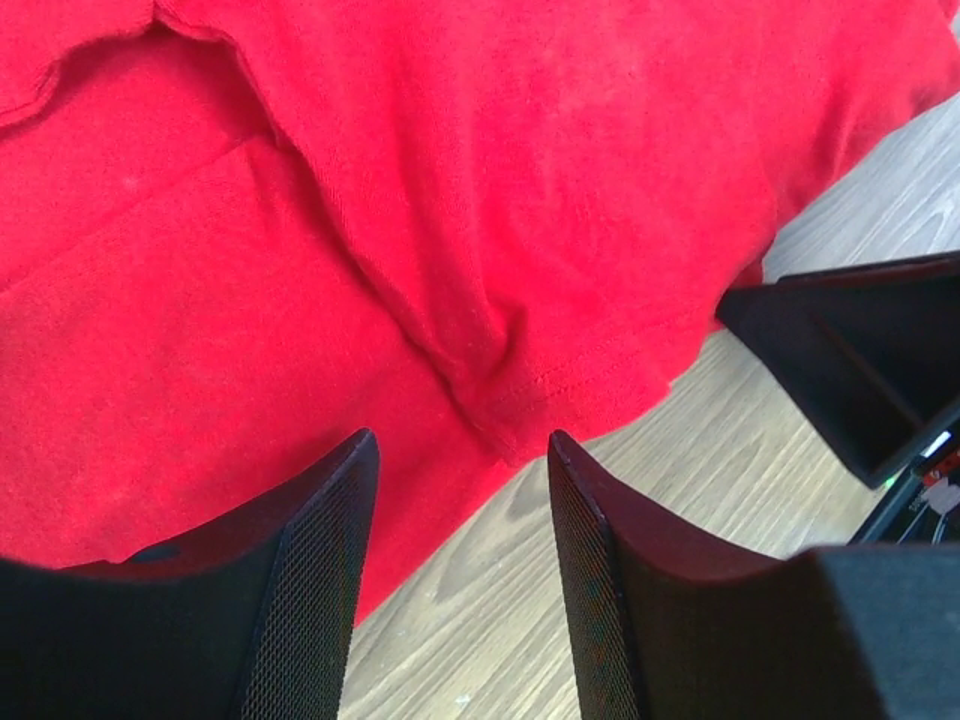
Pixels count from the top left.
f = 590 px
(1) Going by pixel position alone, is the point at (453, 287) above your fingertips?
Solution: Yes.
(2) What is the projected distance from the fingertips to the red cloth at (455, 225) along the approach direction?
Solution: About 3.6 cm along the axis.
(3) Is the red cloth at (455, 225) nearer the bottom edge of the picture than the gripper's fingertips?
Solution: No.
